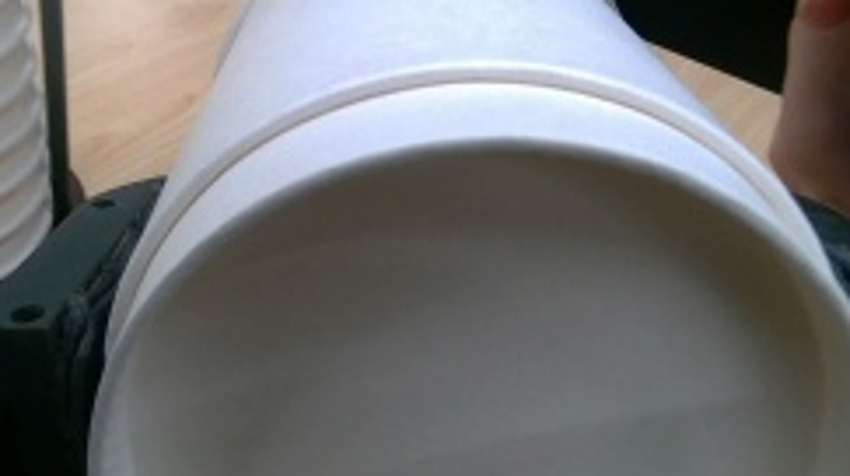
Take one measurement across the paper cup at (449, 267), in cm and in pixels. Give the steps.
True span ≈ 5.7 cm
Edges: (131, 267), (823, 267)
Span in the image = 823 − 131 = 692 px
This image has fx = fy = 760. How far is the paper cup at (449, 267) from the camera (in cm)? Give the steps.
Depth = focal length × true span ÷ span in the image = 760 × 5.7 ÷ 692 = 6.3 cm
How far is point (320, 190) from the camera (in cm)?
6.1
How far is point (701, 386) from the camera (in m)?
0.067
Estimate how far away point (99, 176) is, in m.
0.299
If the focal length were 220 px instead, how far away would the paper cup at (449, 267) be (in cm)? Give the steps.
Depth = focal length × true span ÷ span in the image = 220 × 5.7 ÷ 692 = 1.8 cm
